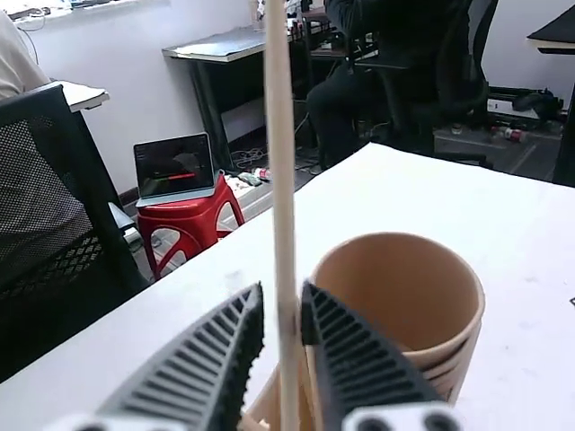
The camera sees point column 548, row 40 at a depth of 104.5 centimeters.
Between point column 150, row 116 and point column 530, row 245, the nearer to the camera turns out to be point column 530, row 245.
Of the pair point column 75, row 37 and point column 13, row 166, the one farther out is point column 75, row 37.
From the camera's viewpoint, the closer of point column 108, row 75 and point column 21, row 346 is point column 21, row 346.
